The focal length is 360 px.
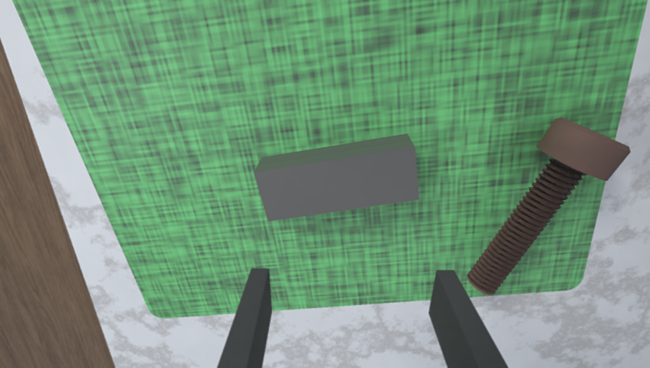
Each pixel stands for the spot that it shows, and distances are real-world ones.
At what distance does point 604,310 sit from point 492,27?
0.748 ft

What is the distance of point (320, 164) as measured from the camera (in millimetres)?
196

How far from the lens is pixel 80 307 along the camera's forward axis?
1324 mm

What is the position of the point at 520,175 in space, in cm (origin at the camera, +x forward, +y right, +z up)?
(22.1, 12.2, 0.5)

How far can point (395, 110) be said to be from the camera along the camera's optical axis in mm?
206

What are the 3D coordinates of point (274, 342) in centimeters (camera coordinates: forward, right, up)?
(29.1, -4.1, -13.0)

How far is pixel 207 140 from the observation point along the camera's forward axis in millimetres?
218

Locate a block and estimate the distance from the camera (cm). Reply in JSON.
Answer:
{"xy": [338, 178], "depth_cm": 20.0}

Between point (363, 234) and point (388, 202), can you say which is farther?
point (363, 234)

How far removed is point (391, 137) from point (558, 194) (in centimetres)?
9.7

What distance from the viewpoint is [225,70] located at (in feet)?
0.66

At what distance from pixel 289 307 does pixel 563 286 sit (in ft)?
0.66

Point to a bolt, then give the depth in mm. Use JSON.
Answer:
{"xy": [546, 196], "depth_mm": 198}

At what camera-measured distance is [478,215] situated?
0.767ft

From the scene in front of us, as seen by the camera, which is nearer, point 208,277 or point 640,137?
point 640,137

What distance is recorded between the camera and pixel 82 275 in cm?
125.9

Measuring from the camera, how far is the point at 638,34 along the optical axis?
18.5cm

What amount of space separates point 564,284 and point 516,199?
85 millimetres

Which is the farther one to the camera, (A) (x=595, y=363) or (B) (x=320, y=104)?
(A) (x=595, y=363)
